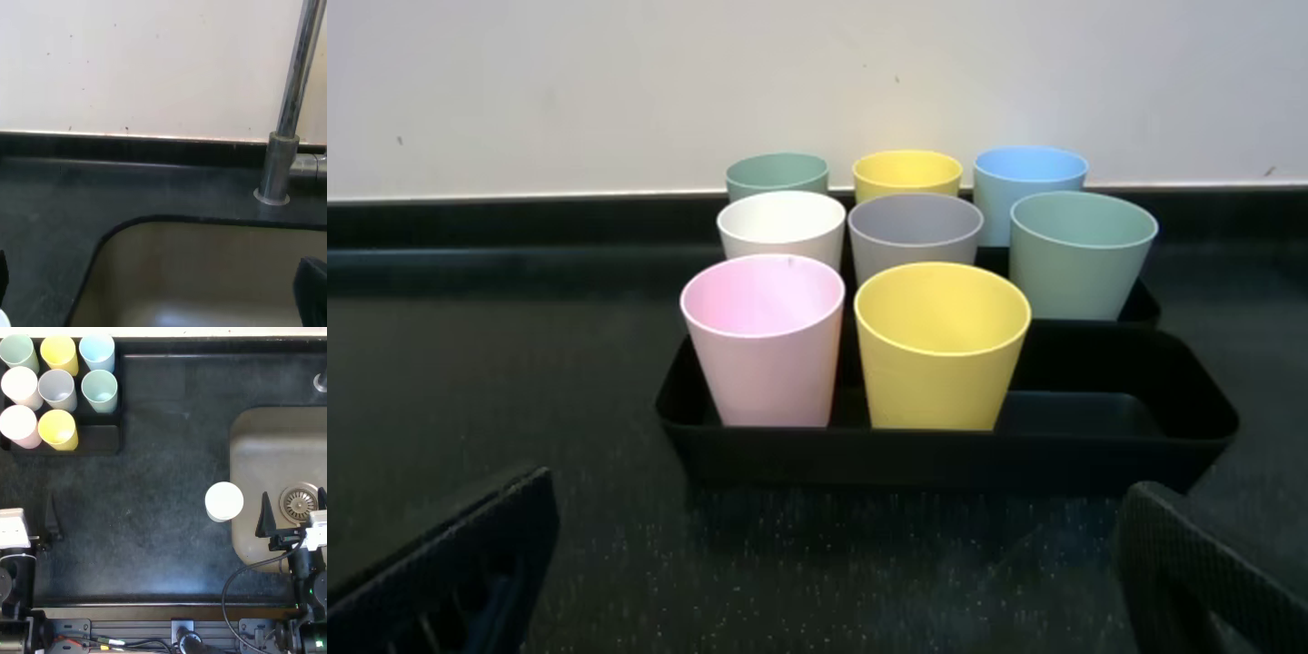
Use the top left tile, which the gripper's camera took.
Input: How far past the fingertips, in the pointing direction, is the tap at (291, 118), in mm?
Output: 285 mm
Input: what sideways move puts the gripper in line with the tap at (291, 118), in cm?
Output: Right 16.7 cm
